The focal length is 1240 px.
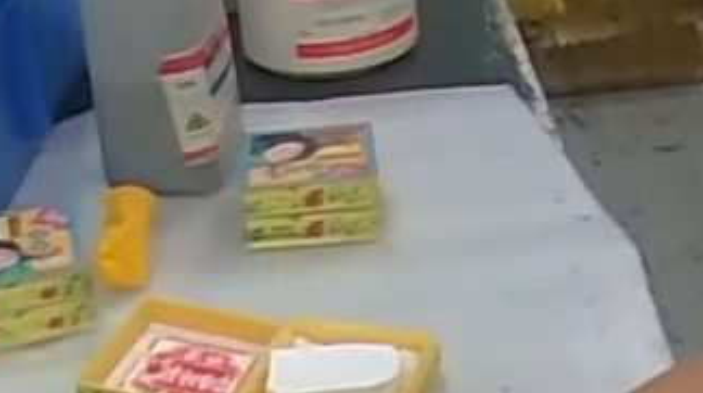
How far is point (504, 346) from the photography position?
0.42m

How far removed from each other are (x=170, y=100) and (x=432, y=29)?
1.262ft

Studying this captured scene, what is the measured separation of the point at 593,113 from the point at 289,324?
186.0 centimetres

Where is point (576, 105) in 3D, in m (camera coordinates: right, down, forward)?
(0.408, -0.166, 2.250)

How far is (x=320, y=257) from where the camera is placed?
19.12 inches

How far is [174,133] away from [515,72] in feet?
0.64

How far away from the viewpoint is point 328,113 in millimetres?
607

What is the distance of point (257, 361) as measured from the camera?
41.8 centimetres

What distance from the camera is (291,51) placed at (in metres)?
0.64

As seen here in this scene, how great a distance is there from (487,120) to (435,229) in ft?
0.33

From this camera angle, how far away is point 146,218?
1.592 feet

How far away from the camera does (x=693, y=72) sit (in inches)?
89.43

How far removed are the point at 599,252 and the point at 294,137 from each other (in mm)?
136

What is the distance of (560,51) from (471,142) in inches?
73.46

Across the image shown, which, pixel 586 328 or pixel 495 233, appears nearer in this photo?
pixel 586 328

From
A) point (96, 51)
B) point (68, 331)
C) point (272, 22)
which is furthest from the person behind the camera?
point (272, 22)

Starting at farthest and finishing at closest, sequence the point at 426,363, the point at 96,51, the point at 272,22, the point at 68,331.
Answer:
the point at 272,22 > the point at 96,51 > the point at 68,331 > the point at 426,363

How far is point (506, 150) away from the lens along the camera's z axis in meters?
0.56

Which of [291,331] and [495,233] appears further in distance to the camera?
[495,233]

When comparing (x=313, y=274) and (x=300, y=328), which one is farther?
(x=313, y=274)

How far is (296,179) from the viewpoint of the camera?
1.595 feet

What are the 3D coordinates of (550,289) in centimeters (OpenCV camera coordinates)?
(7.2, 3.4, 44.8)

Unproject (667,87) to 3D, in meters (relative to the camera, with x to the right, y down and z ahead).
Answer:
(0.568, -0.195, 2.225)
